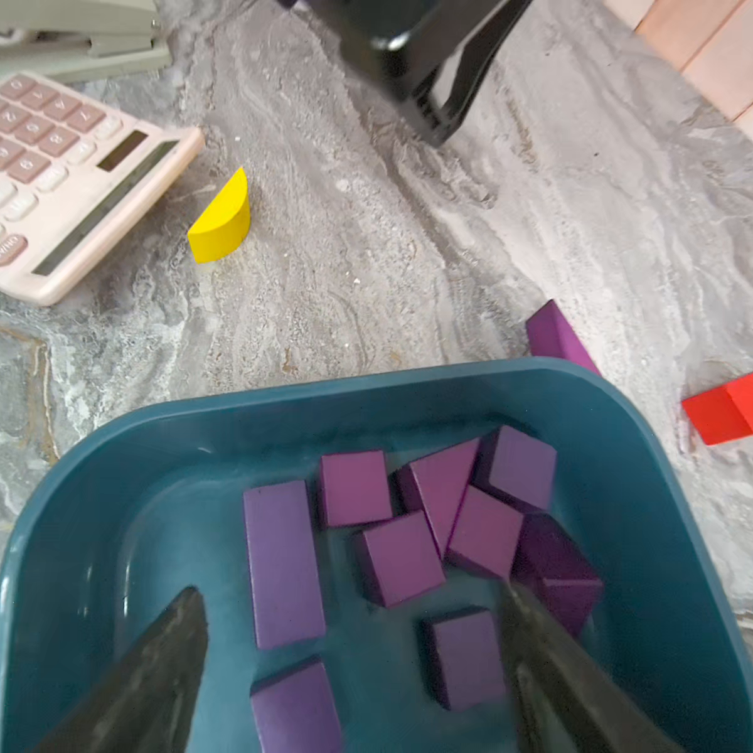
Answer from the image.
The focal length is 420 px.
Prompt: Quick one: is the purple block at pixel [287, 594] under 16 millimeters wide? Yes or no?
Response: No

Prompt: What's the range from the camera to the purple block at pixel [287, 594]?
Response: Roughly 179 millimeters

